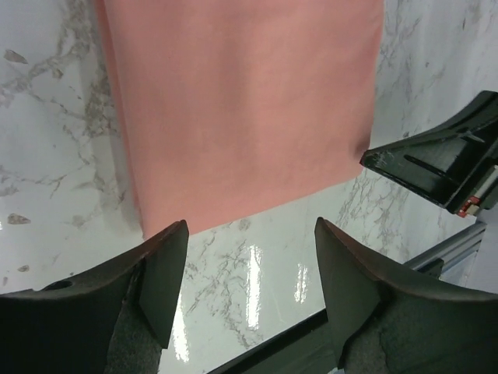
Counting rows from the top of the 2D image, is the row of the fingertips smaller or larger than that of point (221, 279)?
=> Smaller.
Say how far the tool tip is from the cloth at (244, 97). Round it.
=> Approximately 10 cm.
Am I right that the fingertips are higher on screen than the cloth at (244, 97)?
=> No.
